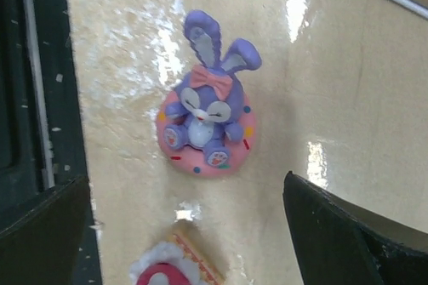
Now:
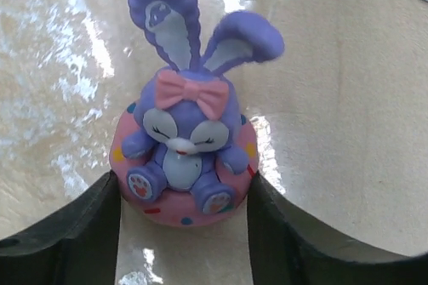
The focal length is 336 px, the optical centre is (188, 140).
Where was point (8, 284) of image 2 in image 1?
on the gripper
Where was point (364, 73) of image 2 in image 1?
[379, 71]
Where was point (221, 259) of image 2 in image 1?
[256, 198]
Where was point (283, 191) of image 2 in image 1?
[308, 153]
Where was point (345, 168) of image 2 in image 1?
[357, 140]
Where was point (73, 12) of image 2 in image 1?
[174, 12]
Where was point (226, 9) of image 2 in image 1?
[281, 18]
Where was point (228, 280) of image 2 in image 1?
[259, 214]
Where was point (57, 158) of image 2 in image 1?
[149, 110]
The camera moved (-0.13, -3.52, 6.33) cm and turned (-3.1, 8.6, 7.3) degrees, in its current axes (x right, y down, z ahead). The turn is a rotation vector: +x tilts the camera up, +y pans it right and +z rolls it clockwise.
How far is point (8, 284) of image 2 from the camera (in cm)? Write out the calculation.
Match in image 1: it moves with the camera, so can't triangulate
Estimated depth ≈ 5.2 cm
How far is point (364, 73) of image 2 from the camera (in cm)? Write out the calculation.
Match in image 1: (379, 71)
Lens distortion: small
Corrected for the turn = (379, 71) rotated by (3.1, -8.6, -7.3) degrees = (309, 38)
Parallax in x = 309 − 364 = -55 px
Pixels from centre = 309 − 188 = 121 px
Depth = (focal length × move right − pixels from centre × move ahead) ÷ parallax = (336 × (-0.13) − 121 × 6.33) ÷ (-55) = (-43.68 − 765.93) ÷ (-55) = -809.61 ÷ (-55) = 14.7 cm
